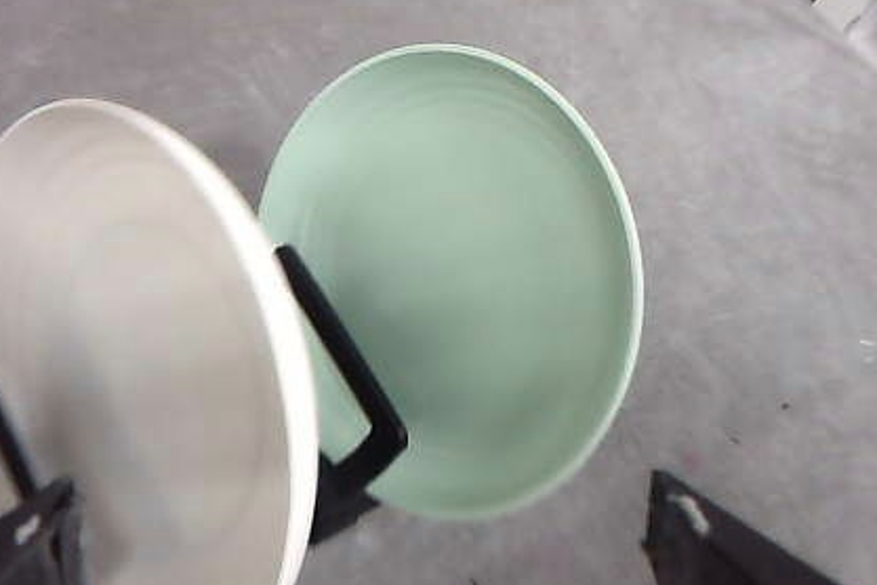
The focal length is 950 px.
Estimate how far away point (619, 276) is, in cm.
36.4
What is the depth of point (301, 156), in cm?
46.0
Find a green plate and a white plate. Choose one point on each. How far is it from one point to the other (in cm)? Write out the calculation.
Green plate: at (453, 203), depth ≈ 42.7 cm
White plate: at (120, 301), depth ≈ 36.0 cm
Gap across the image ≈ 13.8 cm
Depth gap = 42.7 − 36.0 = 6.7 cm
Total distance = √(gap across the image² + depth gap²) = √(13.8² + 6.7²) = 15.3 cm
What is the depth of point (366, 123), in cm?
44.3
